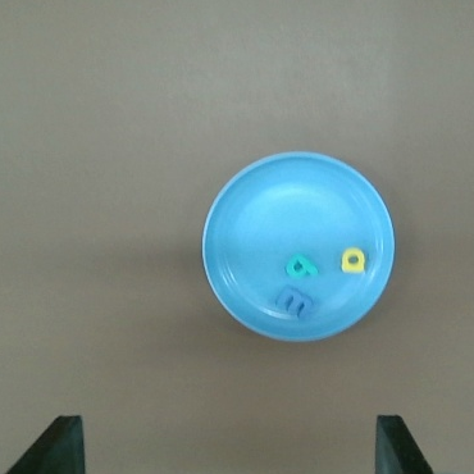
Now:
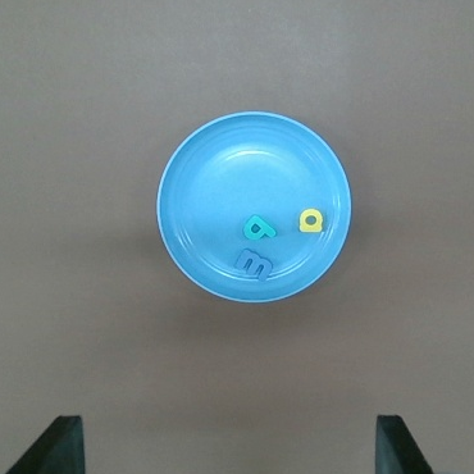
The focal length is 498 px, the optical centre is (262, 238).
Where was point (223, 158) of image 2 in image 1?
[269, 196]
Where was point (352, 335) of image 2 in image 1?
[390, 376]
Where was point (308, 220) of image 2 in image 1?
[350, 260]
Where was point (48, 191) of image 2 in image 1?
[95, 222]
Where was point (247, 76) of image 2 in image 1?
[295, 117]
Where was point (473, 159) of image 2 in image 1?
out of view
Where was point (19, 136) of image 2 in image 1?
[71, 169]
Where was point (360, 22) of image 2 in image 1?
[408, 68]
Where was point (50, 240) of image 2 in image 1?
[95, 270]
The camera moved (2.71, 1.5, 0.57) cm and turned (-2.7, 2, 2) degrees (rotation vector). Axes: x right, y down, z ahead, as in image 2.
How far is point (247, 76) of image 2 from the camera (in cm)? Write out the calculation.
Same point in image 1: (295, 117)
Lens distortion: small
Corrected for the turn = (295, 117) rotated by (2.7, -2, -2) degrees = (273, 91)
Disparity in x = 273 - 247 = 26 px
Pixels from centre = 273 - 262 = 11 px
Depth = (focal length * move right - pixels from centre * move ahead) / disparity = (498 * 2.71 - 11 * 0.57) / 26 = (1349.58 - 6.27) / 26 = 1343.31 / 26 = 51.7 cm
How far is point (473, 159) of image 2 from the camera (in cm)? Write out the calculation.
Same point in image 1: out of view, so can't triangulate
Depth by eye: about 52.9 cm
